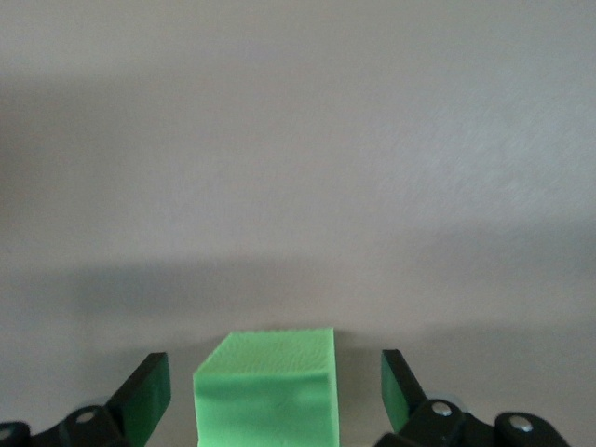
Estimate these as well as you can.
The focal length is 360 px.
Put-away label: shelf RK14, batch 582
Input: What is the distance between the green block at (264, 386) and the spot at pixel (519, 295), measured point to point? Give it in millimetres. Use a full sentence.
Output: The green block at (264, 386) and the spot at pixel (519, 295) sit about 148 mm from each other.
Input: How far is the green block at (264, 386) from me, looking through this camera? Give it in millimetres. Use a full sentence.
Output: From the viewpoint of this photo, the green block at (264, 386) is 141 mm away.
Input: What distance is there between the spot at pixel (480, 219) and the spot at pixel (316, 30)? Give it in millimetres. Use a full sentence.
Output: The straight-line distance between the spot at pixel (480, 219) and the spot at pixel (316, 30) is 141 mm.
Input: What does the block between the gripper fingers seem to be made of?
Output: Foam or sponge
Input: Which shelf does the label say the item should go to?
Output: RK14
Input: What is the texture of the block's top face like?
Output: Rough, with small bumps
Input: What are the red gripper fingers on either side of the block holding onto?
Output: The gripper fingers are black with green inner faces, not red, and they aren't gripping anything.
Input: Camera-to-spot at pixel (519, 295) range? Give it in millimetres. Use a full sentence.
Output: The camera sees the spot at pixel (519, 295) at a depth of 197 mm.
